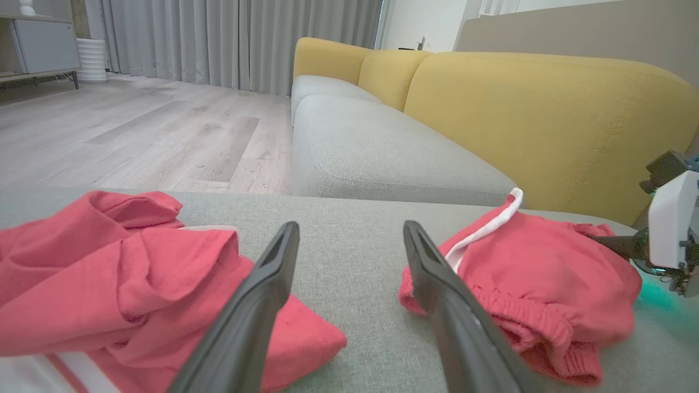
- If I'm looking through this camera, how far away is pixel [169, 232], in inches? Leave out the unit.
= 6.2
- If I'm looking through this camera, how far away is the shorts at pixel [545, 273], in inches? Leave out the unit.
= 7.5
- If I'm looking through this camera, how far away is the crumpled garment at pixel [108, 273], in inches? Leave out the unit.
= 4.6
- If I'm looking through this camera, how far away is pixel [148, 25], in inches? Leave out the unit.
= 105.1
